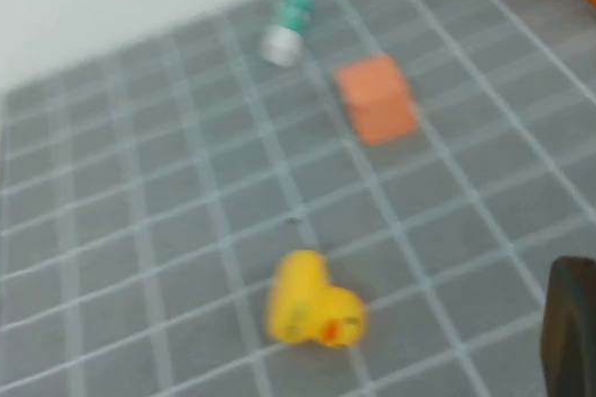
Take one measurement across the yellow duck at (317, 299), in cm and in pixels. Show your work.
Physical span: about 4.4 cm
Endpoints: (313, 342), (322, 255)
Apparent span = sqrt((322 - 313)^2 + (342 - 255)^2) = 87 px
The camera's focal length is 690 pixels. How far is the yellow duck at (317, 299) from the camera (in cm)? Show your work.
Distance from the camera = focal length * physical span / apparent span = 690 * 4.4 / 87 = 34.9 cm
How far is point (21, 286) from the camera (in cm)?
43.3
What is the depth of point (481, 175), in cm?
41.6
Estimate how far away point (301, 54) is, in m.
0.530
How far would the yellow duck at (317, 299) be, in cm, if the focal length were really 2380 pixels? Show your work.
Distance from the camera = focal length * physical span / apparent span = 2380 * 4.4 / 87 = 120.4 cm
